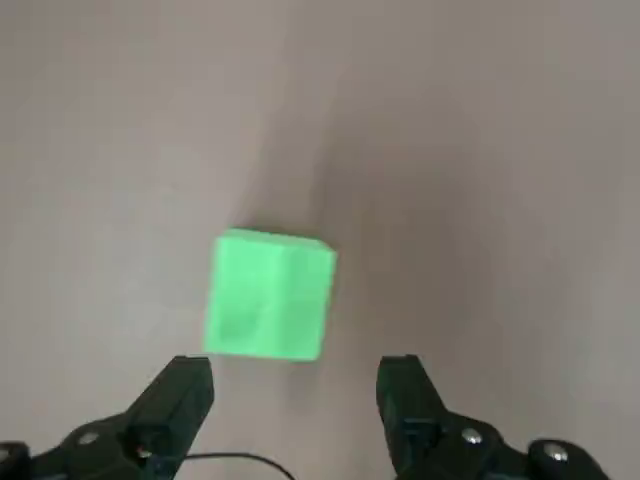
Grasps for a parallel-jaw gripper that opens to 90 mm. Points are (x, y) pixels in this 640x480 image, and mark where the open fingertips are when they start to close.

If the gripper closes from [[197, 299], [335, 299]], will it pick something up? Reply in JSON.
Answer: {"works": true}

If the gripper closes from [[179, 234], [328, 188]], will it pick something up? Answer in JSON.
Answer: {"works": false, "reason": "slips"}

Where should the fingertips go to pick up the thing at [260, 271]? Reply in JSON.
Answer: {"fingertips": [[199, 279], [338, 297]]}

